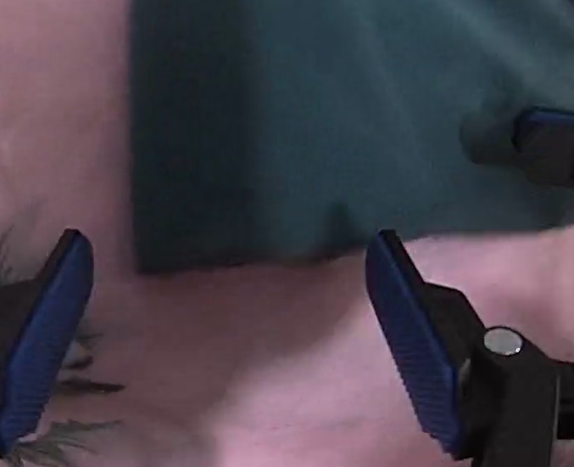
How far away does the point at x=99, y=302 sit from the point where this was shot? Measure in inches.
Around 5.4 in.
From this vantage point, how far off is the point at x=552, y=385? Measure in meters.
The camera is 0.069 m from the point at x=552, y=385.
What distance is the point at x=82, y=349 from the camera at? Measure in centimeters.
Somewhere near 13.2 cm.
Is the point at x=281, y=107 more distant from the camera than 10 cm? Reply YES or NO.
YES.
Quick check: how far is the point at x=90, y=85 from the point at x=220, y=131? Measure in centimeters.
Best guess: 4.2 cm.
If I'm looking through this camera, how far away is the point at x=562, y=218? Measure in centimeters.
About 21.6 cm from the camera.
